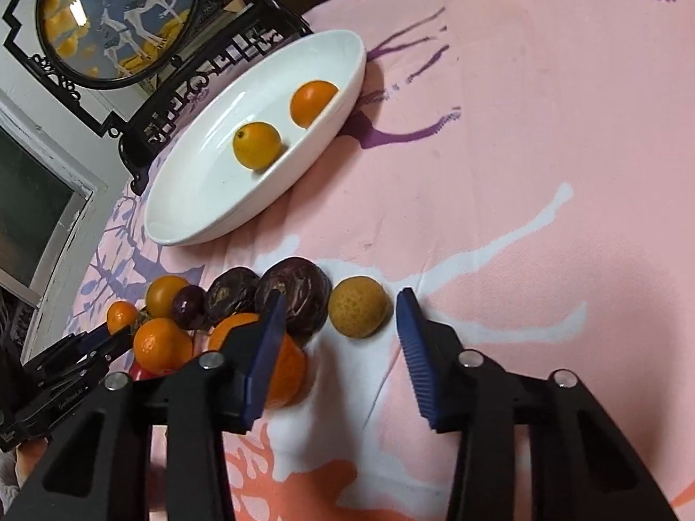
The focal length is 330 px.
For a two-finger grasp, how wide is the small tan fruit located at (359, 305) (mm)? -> 26 millimeters
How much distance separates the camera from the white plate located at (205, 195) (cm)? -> 29.5 centimeters
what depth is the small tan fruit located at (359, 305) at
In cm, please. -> 12.6 centimeters
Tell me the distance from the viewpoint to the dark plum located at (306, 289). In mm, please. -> 148 millimeters
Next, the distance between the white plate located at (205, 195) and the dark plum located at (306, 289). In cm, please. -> 19.3 centimeters
